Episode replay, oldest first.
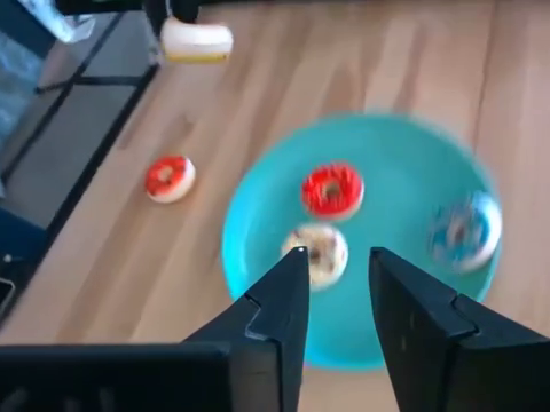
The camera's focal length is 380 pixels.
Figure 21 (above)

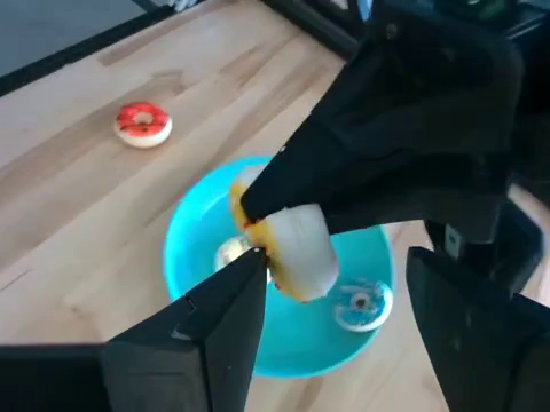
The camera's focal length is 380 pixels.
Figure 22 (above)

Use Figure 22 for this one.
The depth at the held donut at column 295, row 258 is 108 millimeters.
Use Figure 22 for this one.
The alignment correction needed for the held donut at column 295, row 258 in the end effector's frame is 15 millimeters to the left and 4 millimeters up.
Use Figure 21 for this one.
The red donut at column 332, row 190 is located 182 millimeters from the end effector's fingertips.
